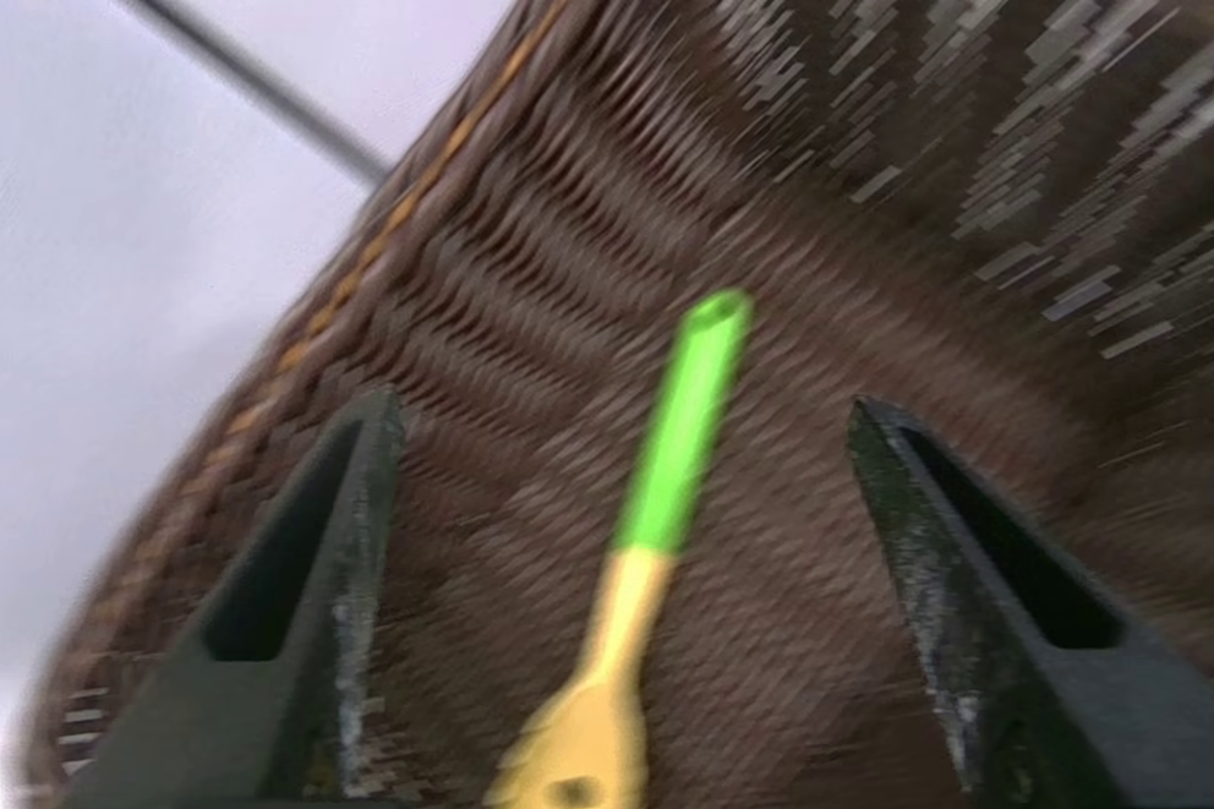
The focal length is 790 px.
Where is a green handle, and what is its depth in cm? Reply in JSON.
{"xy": [679, 442], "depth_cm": 23.5}
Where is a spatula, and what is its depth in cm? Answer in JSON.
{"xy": [564, 799], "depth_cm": 23.2}
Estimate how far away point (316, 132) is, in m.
0.17
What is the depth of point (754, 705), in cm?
22.7
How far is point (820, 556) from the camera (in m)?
0.23
